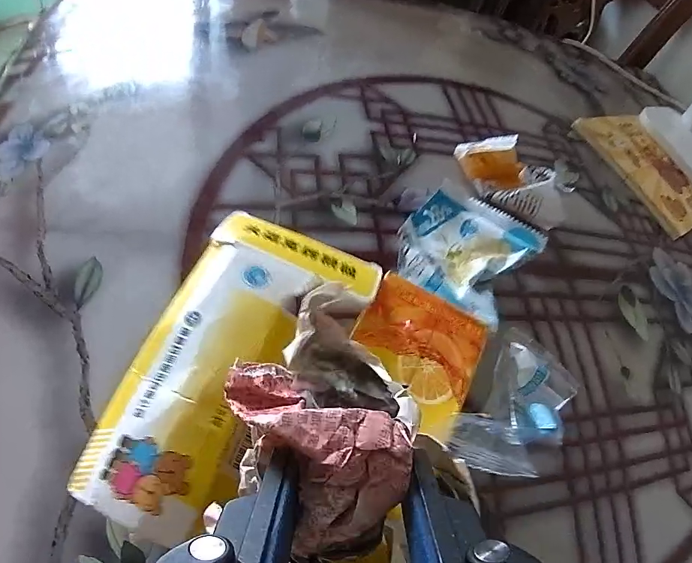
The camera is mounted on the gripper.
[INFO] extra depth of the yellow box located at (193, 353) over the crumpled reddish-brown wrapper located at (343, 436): 6 centimeters
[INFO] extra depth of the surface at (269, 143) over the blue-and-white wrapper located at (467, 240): 4 centimeters
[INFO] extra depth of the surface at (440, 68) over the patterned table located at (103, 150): 13 centimeters
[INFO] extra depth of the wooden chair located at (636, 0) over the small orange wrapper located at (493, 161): 29 centimeters
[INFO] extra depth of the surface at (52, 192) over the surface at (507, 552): 19 centimeters
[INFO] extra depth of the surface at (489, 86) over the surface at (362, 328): 22 centimeters
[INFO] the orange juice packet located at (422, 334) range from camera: 20 centimeters
